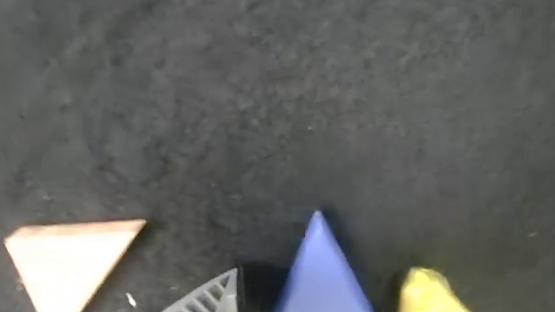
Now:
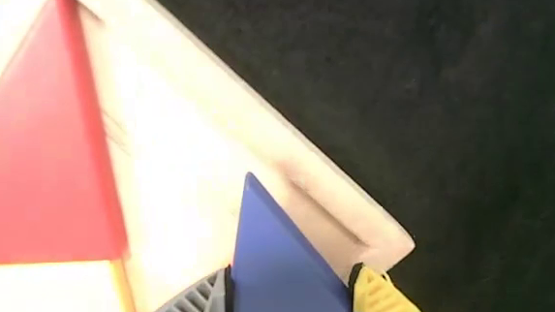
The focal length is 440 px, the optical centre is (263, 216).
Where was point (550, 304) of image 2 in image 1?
out of view
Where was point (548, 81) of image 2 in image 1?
out of view
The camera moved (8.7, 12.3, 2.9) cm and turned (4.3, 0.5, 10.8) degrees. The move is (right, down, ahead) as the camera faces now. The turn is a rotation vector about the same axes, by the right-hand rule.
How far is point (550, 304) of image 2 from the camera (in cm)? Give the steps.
Same point in image 1: out of view, so can't triangulate
Estimated depth ~ 14.9 cm
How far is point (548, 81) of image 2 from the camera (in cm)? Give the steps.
Same point in image 1: out of view, so can't triangulate
Estimated depth ~ 11.7 cm
